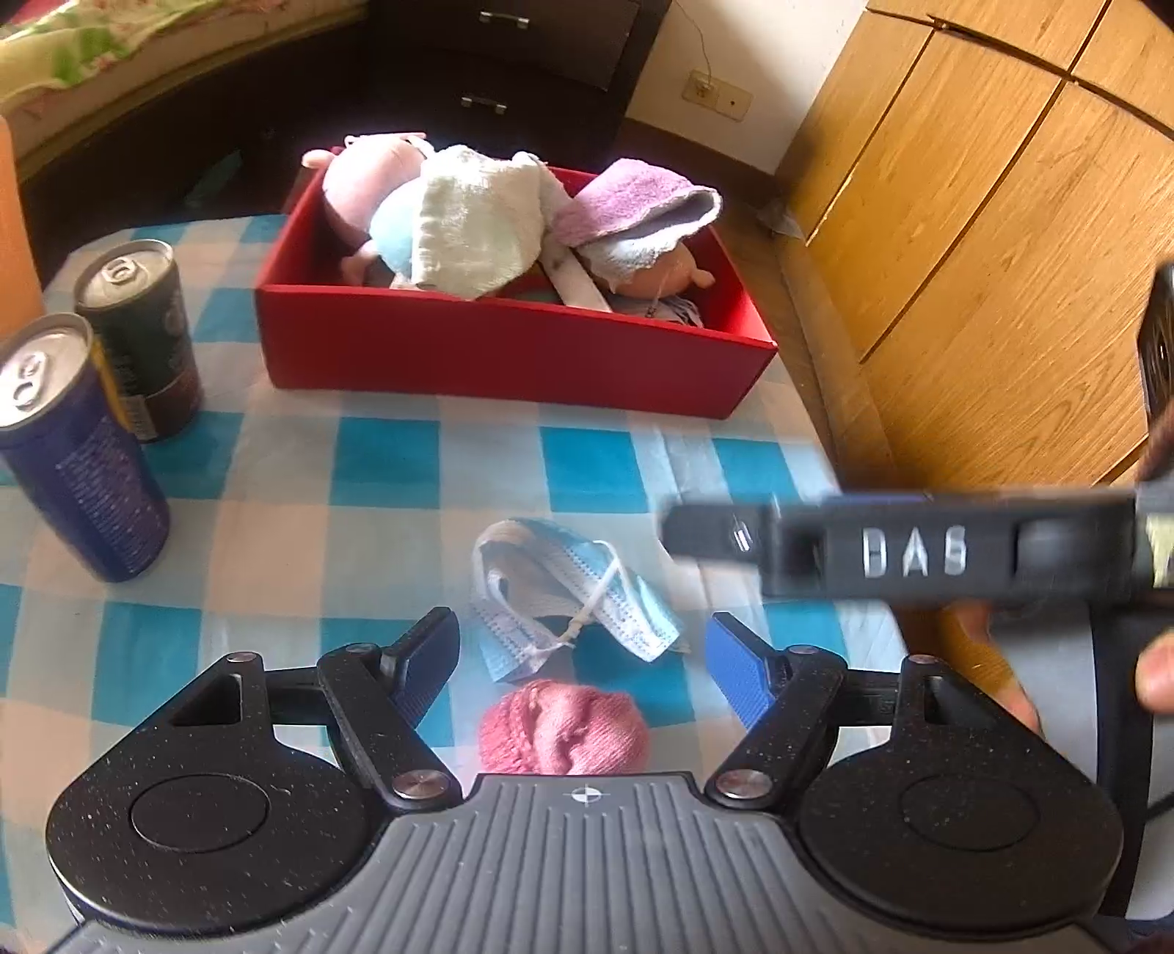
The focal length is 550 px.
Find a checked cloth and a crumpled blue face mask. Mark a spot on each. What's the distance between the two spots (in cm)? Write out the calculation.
Checked cloth: pixel (382, 470), depth ≈ 25.7 cm
Crumpled blue face mask: pixel (573, 599), depth ≈ 22.9 cm
Difference across the image ≈ 11.0 cm
Depth difference = 25.7 - 22.9 = 2.8 cm
Distance = sqrt(difference across the image^2 + depth difference^2) = sqrt(11.0^2 + 2.8^2) = 11.4 cm
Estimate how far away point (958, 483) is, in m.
0.51
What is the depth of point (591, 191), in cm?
31.6
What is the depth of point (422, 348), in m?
0.26
